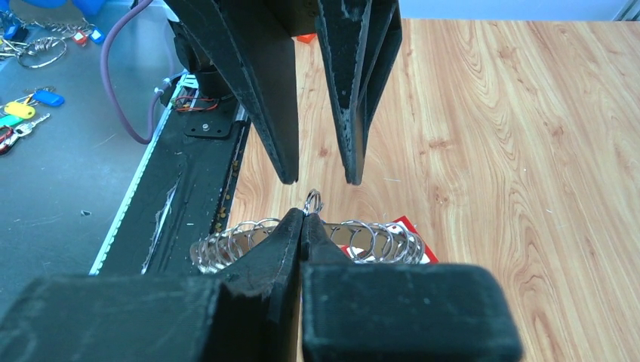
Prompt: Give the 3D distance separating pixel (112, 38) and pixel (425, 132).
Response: ~16.6 inches

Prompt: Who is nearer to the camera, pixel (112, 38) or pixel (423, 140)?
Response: Pixel (112, 38)

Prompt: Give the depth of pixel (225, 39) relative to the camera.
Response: ~4.6 inches

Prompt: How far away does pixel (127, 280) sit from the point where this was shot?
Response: ~1.3 inches

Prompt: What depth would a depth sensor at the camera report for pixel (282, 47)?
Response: ~6.2 inches

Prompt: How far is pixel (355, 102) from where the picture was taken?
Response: ~4.9 inches

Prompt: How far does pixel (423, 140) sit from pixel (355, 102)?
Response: ~15.0 inches

